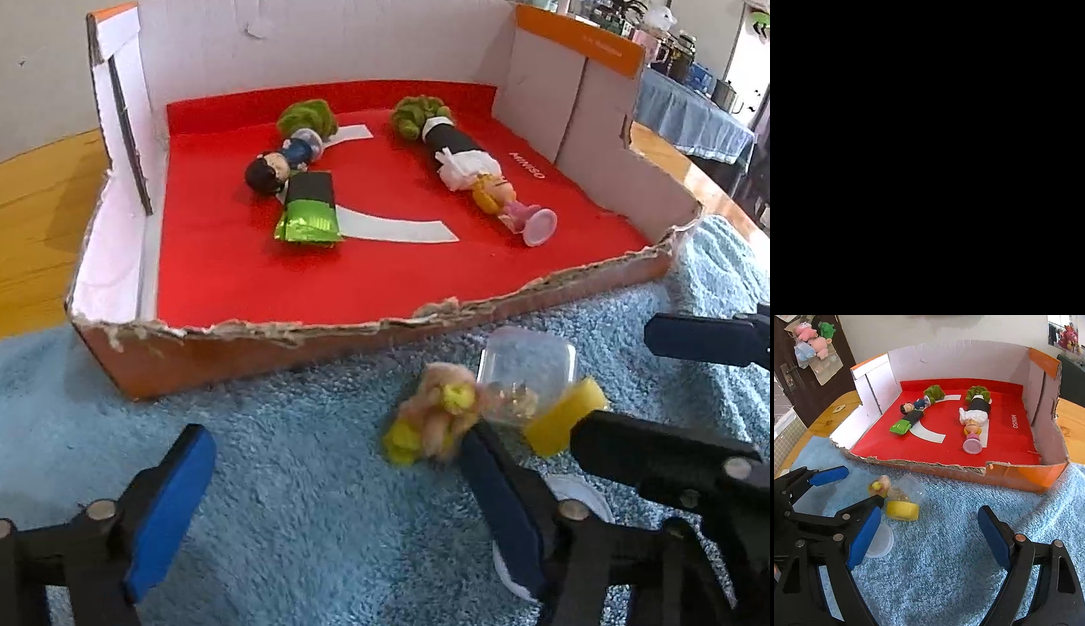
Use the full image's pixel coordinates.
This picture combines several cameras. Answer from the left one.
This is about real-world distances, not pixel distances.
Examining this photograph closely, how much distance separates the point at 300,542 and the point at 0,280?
0.696ft

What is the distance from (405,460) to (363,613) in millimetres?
48

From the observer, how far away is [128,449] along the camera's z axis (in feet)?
0.340

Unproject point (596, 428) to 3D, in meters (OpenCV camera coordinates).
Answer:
(0.055, 0.029, 0.090)

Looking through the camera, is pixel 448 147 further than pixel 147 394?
Yes

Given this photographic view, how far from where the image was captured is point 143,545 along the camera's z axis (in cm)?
5.7

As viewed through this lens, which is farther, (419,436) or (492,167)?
(492,167)

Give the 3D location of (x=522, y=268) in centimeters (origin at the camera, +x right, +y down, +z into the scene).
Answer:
(6.3, -2.0, 17.5)

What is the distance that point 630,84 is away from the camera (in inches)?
7.05

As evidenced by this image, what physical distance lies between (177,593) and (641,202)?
283mm

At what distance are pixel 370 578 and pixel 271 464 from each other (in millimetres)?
45

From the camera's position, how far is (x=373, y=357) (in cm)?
13.6

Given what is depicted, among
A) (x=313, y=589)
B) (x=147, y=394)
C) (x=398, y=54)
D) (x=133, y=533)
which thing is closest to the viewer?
(x=133, y=533)

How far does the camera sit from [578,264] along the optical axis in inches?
7.13

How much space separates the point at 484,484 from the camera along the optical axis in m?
0.093

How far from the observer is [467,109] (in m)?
0.295

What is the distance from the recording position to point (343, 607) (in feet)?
0.284
